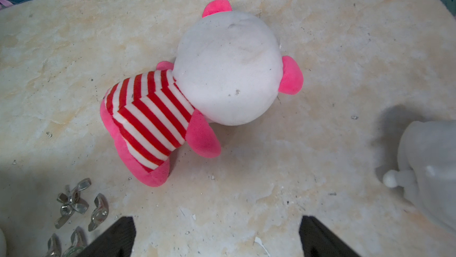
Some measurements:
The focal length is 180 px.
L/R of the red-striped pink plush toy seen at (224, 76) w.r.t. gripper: right
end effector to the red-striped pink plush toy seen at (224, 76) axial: 3 inches
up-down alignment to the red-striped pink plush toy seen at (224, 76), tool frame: up: 2 inches
